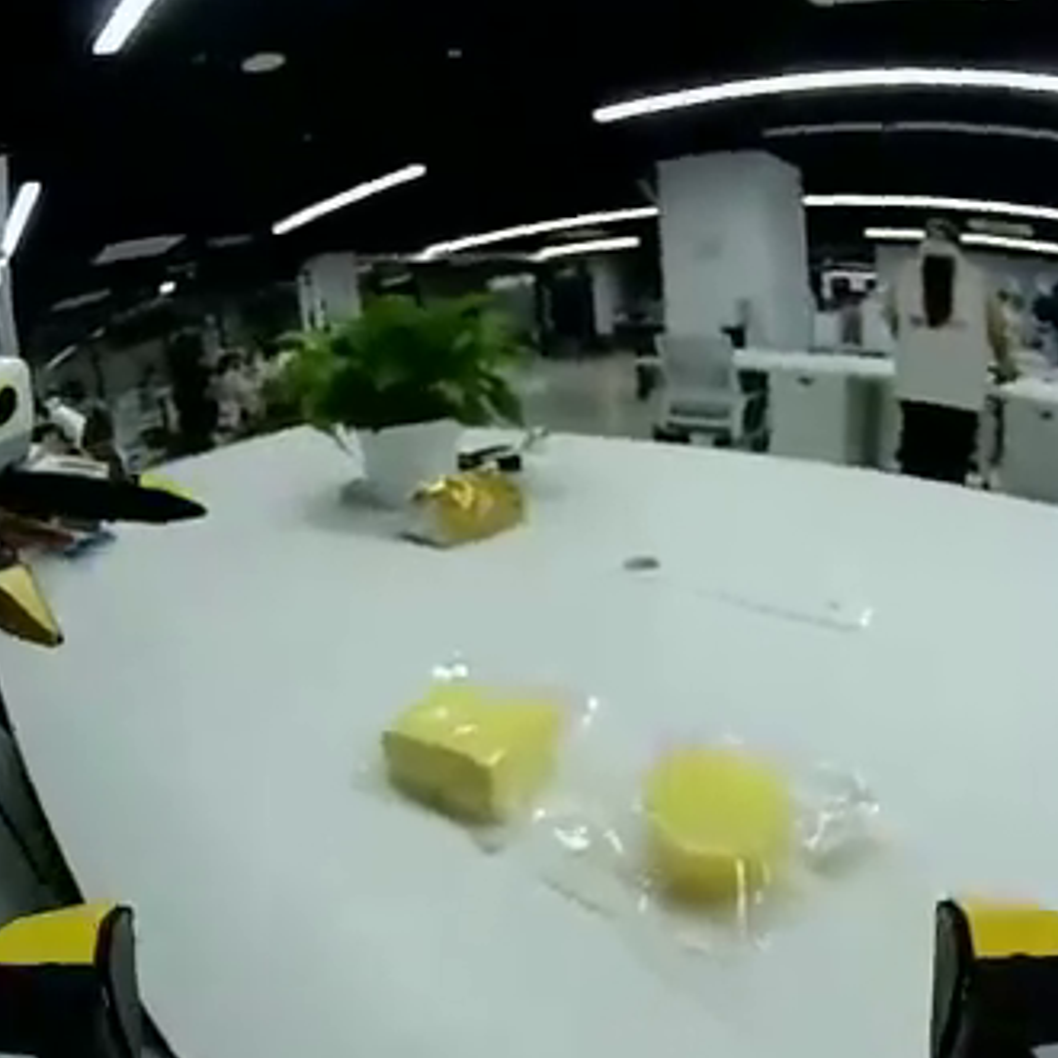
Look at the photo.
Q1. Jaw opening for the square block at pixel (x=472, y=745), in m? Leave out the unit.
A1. 0.103

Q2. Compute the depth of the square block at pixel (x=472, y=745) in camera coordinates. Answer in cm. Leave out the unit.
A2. 38.1

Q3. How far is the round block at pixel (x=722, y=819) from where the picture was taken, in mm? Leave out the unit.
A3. 308

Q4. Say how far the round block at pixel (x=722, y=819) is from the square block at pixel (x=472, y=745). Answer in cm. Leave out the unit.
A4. 14.7

